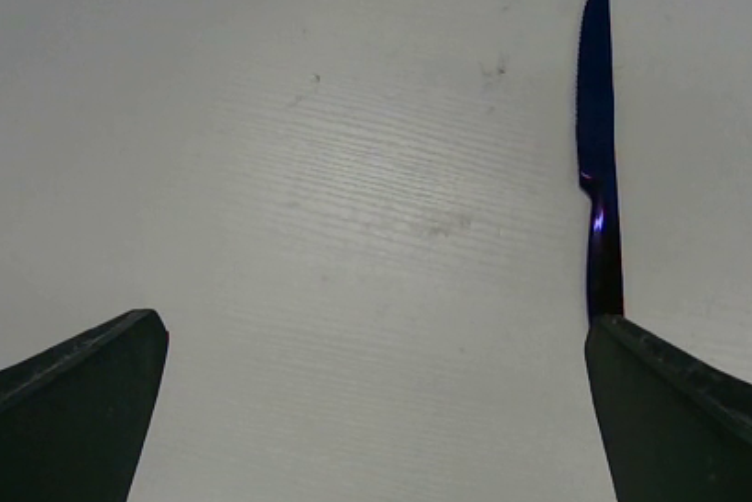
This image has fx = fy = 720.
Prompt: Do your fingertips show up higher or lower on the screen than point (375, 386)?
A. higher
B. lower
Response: A. higher

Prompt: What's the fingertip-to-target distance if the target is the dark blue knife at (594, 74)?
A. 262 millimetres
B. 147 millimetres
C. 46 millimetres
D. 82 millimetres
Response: A. 262 millimetres

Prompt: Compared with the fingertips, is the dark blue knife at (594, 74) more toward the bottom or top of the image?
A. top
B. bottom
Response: A. top

